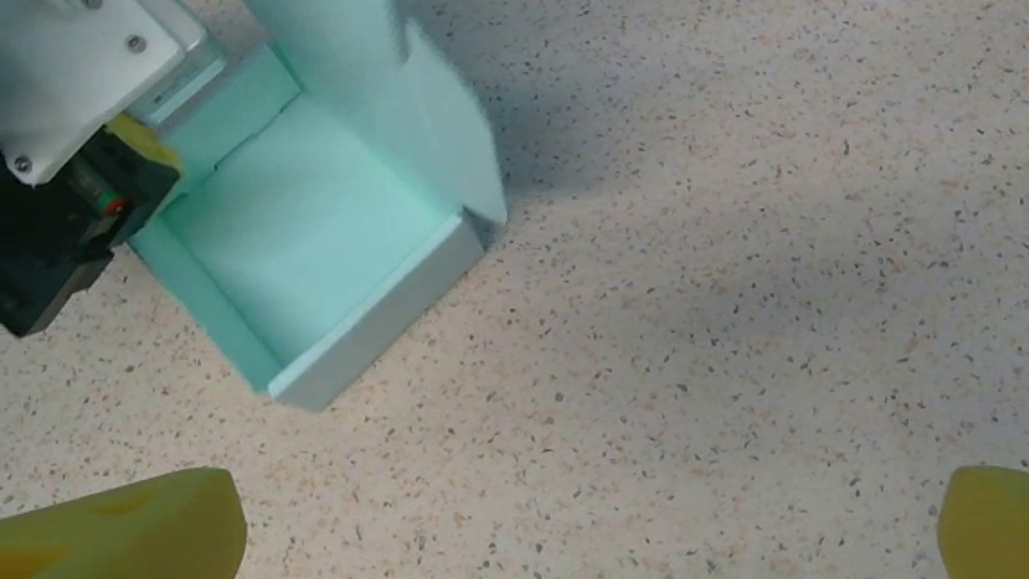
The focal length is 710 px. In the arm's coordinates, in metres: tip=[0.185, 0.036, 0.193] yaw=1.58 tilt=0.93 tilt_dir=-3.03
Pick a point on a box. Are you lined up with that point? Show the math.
Box: pixel (306, 236)
Spot straight below the gripper: (661, 560)
Offset right in the image ≈ -0.162 m
Offset up in the image ≈ 0.145 m
Image right, in the arm's axes = (cos(yaw), sin(yaw)) = (cos(1.58), sin(1.58)) = (-0.009, 1.000)
Image up, in the arm's axes = (-sin(yaw), cos(yaw)) = (-1.000, -0.009)
Move = offset right × image right + offset up × image up = -0.162 × (-0.009, 1.000) + 0.145 × (-1.000, -0.009) = (-0.144, -0.163) m
New position = tip + move = (0.185, 0.036) + (-0.144, -0.163) = (0.041, -0.127) m
Length of the move = √((-0.144)² + (-0.163)²) = 0.217 m
Lined up (within 0.02 m)? 0.217 ≥ 0.02, so no
